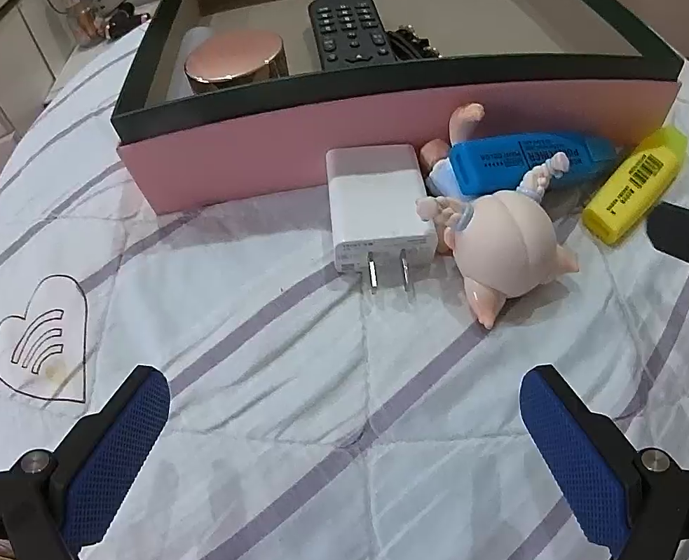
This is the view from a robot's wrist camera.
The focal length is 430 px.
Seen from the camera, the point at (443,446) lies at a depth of five inches.
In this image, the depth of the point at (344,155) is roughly seven inches.
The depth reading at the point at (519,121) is seven inches.
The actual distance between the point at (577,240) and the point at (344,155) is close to four inches.
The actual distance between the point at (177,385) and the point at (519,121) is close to seven inches.
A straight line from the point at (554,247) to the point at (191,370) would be six inches long.
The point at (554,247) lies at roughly six inches from the camera.
